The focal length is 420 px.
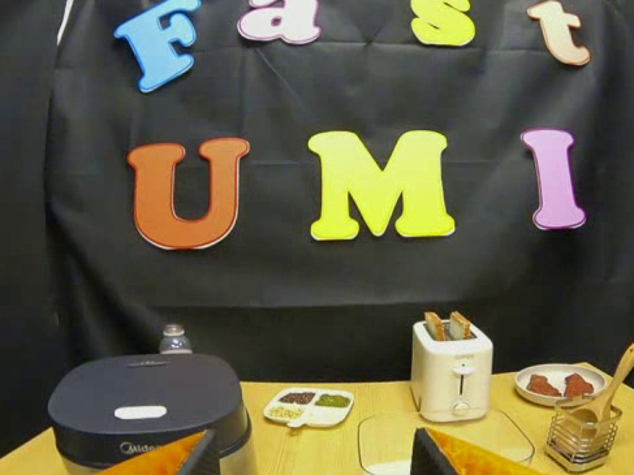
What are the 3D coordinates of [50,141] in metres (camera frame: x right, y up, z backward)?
(-0.718, 0.303, -0.925)

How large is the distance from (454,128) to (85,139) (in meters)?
0.936

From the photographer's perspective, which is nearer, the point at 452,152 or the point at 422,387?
the point at 422,387

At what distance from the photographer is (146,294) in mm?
928

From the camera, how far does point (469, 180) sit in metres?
0.926

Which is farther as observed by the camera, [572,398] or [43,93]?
[43,93]

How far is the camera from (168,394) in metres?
0.379

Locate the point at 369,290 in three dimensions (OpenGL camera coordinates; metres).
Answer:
(0.117, -0.136, -0.922)

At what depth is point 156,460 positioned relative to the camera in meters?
0.112

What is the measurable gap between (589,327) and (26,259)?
4.583ft

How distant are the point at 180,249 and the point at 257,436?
1.716 feet

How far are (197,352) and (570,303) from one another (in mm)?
912

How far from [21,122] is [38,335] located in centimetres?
61.5

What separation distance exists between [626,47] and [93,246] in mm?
1565

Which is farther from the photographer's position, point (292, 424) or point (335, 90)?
point (335, 90)

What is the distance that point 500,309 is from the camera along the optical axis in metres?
0.897

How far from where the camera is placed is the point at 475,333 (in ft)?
2.238

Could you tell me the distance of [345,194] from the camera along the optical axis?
0.938 m

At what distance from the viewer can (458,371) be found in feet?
1.962

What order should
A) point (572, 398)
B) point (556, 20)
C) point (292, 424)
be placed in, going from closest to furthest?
1. point (572, 398)
2. point (292, 424)
3. point (556, 20)

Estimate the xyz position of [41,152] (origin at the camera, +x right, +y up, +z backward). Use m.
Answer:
(-0.723, 0.261, -0.896)

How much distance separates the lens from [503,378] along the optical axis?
31.16 inches

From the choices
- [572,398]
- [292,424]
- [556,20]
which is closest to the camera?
[572,398]
